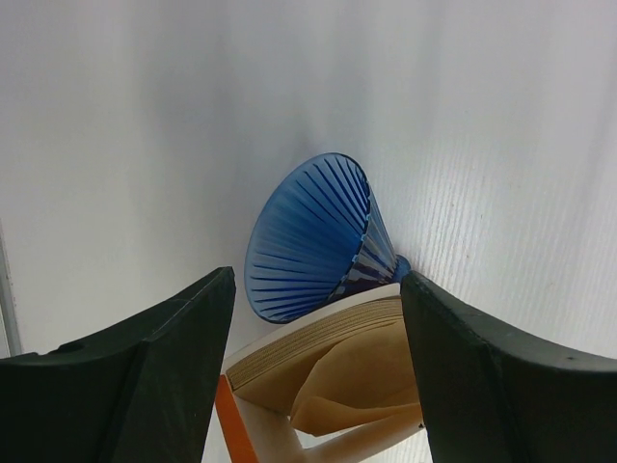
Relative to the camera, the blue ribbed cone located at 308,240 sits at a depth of 9 inches.
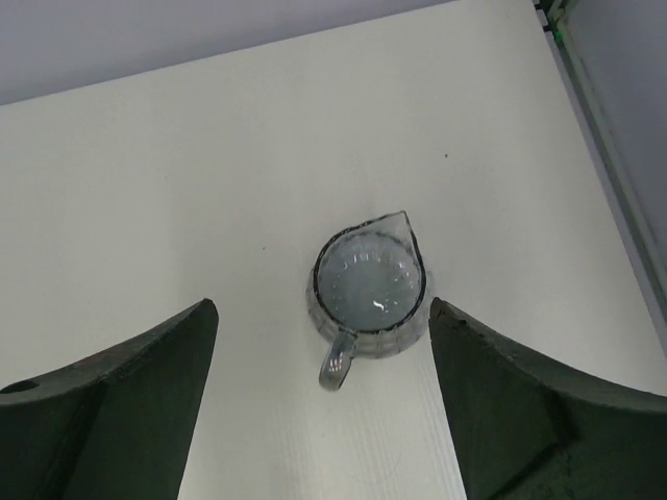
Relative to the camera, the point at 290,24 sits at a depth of 17 inches.
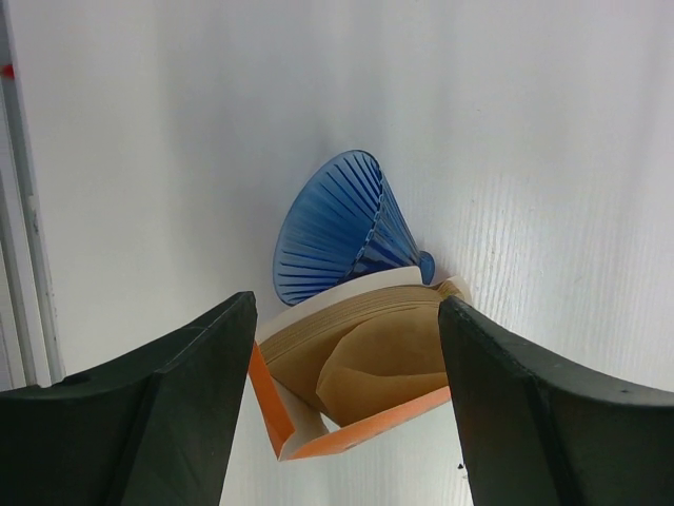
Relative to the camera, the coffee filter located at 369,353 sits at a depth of 8 inches.
